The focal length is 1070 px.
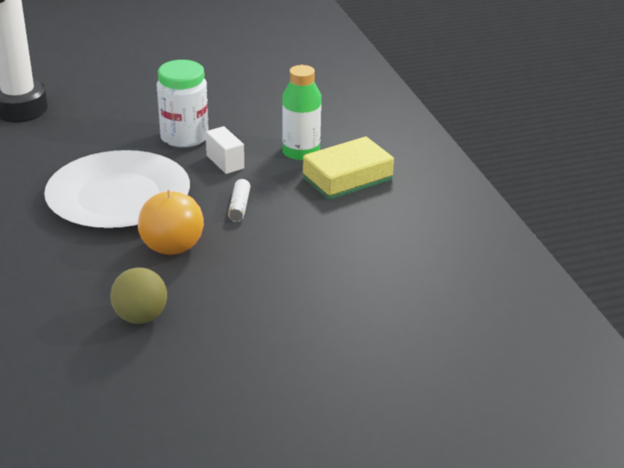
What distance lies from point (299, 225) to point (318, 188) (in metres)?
0.077

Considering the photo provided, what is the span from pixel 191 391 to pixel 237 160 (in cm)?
40.1

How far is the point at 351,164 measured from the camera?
130.1 centimetres

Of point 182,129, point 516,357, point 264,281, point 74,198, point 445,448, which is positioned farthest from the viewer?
point 182,129

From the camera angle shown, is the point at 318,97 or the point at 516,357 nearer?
the point at 516,357

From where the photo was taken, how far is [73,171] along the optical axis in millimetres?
1316

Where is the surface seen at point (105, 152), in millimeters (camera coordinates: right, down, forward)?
(-260, -103, 1351)

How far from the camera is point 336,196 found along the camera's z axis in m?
1.297

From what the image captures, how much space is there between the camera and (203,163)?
4.464 ft

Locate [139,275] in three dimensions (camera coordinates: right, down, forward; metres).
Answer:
(-0.173, 0.042, 1.072)

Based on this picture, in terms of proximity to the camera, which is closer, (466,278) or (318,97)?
(466,278)

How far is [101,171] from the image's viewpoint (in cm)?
132.8

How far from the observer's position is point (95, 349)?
3.494 ft

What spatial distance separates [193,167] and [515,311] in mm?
459

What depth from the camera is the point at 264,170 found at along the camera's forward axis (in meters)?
1.349

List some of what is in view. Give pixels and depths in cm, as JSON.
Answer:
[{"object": "block", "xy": [225, 150], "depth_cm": 131.9}, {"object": "jar", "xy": [182, 104], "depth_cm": 134.7}]

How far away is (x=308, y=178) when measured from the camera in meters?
1.324

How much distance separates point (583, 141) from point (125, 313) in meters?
2.301
